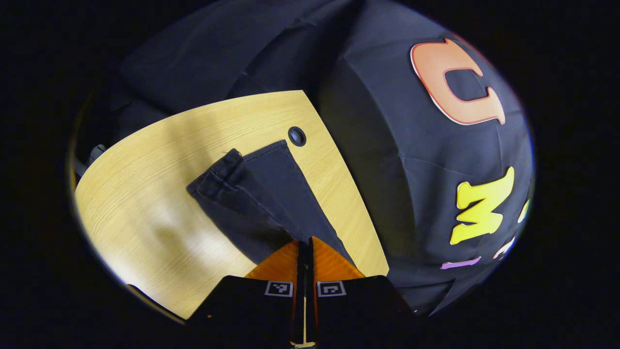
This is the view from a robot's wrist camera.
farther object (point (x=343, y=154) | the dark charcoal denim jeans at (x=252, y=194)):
Point (x=343, y=154)
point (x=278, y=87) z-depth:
45.2 centimeters
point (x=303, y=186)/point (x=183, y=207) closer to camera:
Point (x=183, y=207)
